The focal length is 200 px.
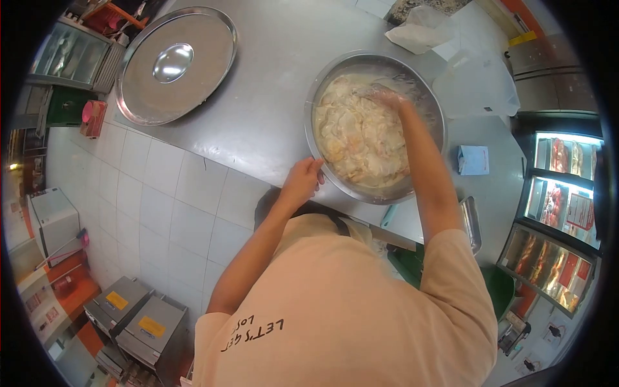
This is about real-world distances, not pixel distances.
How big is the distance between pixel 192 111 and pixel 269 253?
0.463 meters

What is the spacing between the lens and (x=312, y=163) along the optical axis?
0.400 metres

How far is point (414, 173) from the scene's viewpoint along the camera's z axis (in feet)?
1.108

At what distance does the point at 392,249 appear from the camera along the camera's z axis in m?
1.489

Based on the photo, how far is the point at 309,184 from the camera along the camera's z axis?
37.8cm

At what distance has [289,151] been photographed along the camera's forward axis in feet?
1.793

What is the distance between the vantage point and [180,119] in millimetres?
481

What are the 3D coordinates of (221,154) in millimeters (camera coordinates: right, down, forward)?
(-241, -116, 523)

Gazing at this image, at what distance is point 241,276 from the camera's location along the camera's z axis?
0.326 metres

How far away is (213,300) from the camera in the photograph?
315 millimetres

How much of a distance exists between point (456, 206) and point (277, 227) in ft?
1.047

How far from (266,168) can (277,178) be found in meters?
0.041

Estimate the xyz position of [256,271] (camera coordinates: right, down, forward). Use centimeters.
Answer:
(-8.8, 13.8, 32.9)

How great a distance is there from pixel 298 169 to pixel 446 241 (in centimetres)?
29.6

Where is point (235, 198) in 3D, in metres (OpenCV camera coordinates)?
(-0.507, 0.028, 1.357)

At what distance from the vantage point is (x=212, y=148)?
0.517 meters

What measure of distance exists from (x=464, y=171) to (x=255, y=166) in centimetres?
70.5
